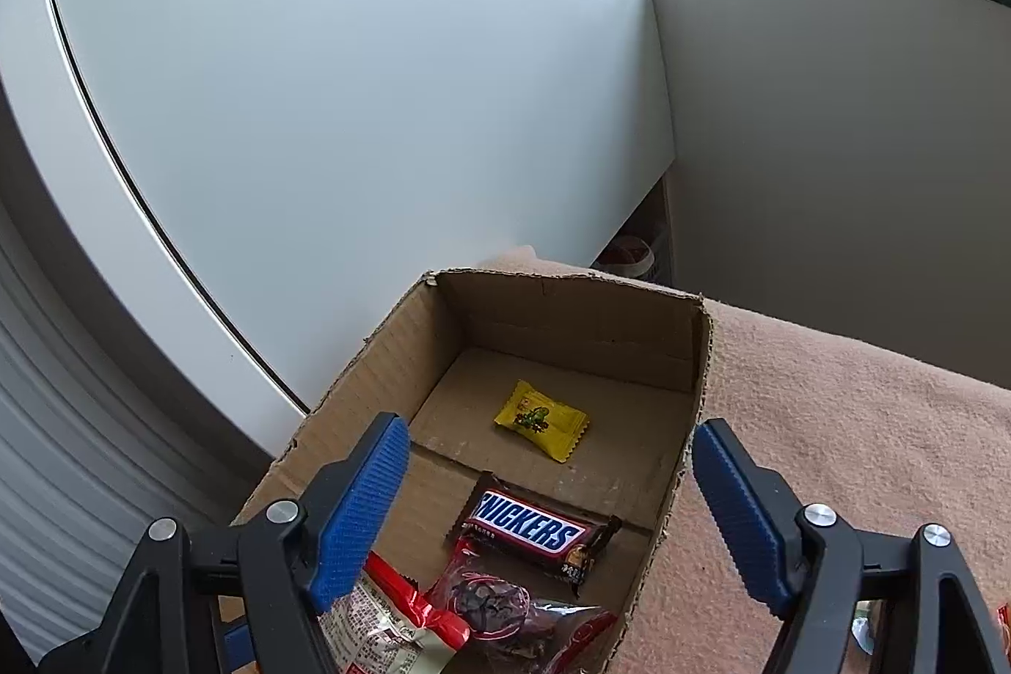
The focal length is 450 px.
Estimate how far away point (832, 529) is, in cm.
6.4
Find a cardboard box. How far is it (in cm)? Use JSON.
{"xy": [615, 350], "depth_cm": 23.6}
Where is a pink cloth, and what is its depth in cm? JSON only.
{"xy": [901, 443], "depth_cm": 16.9}
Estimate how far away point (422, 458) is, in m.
0.236
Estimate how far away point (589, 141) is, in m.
0.474
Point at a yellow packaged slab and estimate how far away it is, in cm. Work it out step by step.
Pixel: (550, 423)
Endpoints: (530, 440), (555, 400)
Size in pixels = sqrt((555 - 530)^2 + (440 - 400)^2) = 47 px
Real size: about 2.4 cm
Distance from the camera = focal length * real size / size in pixels = 450 * 2.4 / 47 = 23.0 cm
